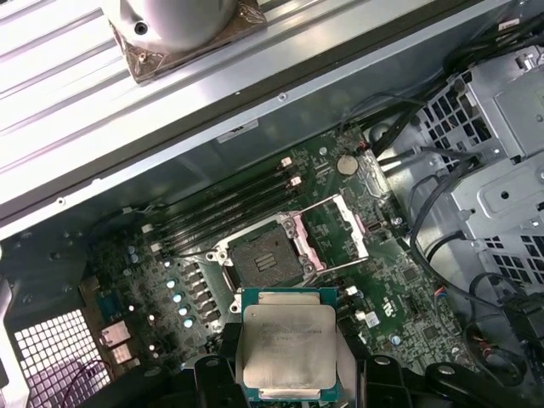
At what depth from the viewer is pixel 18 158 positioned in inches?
14.23

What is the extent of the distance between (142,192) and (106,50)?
209 millimetres

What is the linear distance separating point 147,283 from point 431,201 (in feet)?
0.889

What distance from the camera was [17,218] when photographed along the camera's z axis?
189mm

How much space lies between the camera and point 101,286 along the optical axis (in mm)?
322

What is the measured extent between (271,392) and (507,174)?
231 mm

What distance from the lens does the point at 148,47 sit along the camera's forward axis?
35.6cm

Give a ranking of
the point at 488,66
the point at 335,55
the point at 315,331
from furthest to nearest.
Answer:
the point at 488,66, the point at 335,55, the point at 315,331

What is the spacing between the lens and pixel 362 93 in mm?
272

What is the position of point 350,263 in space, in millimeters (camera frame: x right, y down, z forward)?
(77, 54, 324)

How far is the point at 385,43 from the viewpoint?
191mm

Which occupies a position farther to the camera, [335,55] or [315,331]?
[335,55]

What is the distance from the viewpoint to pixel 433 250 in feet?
1.089

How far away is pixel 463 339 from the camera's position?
12.44 inches

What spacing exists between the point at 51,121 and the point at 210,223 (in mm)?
215

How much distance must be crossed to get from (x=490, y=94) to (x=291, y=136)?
0.160 m

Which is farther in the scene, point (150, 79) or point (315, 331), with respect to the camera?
point (150, 79)

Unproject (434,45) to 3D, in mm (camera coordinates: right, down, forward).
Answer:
(118, -117, 240)

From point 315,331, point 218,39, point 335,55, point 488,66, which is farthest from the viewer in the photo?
point 218,39

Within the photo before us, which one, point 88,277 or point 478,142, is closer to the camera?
point 478,142

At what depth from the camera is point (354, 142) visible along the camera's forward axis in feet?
1.110

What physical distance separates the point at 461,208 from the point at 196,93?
0.924ft

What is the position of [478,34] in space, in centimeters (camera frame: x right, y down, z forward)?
(16.2, -13.5, 26.0)
